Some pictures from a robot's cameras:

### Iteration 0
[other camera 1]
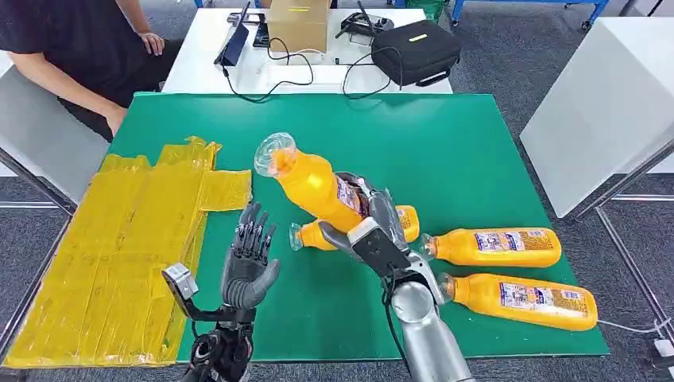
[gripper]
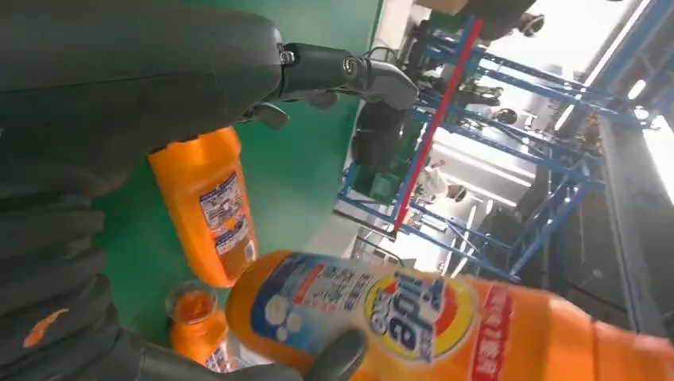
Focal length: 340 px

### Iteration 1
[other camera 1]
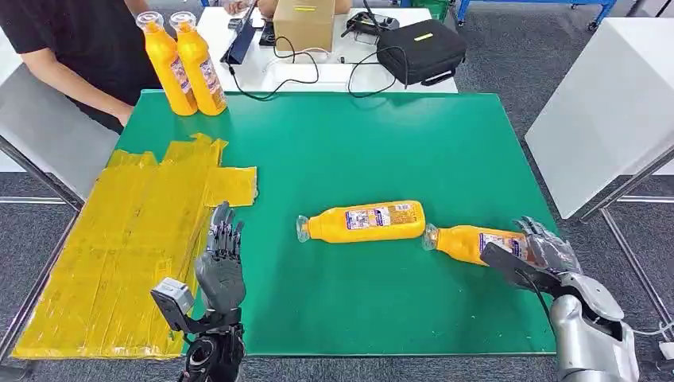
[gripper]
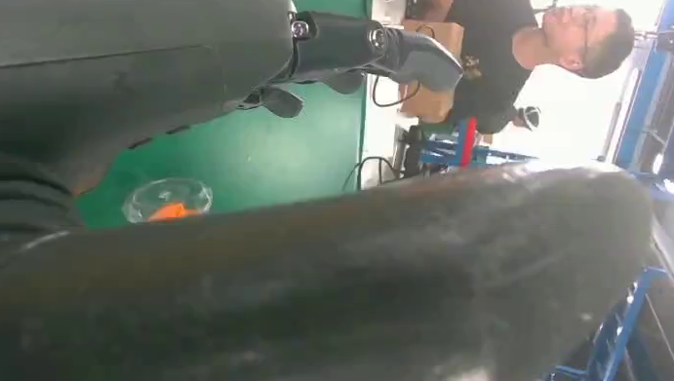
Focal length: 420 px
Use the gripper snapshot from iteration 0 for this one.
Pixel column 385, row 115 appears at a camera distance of 94.8 centimeters.

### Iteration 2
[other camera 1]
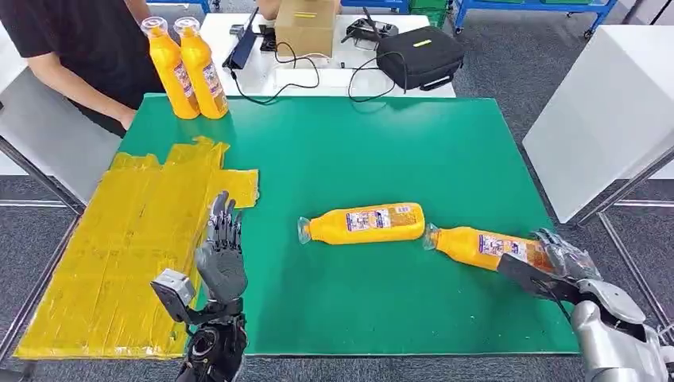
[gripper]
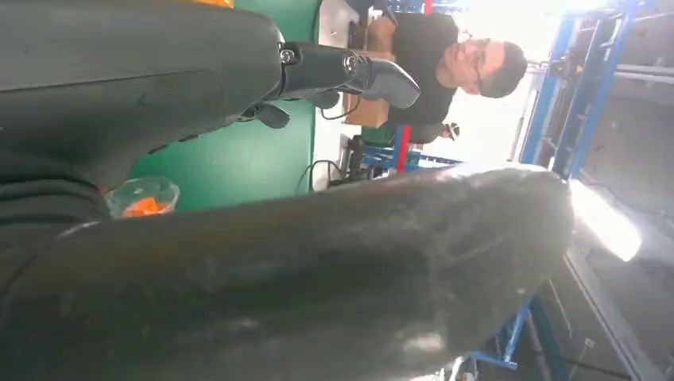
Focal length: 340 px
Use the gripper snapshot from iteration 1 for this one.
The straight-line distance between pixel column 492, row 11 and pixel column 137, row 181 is 106.8 centimeters.
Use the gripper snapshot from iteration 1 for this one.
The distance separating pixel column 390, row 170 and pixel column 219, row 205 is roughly 63.8 centimeters.
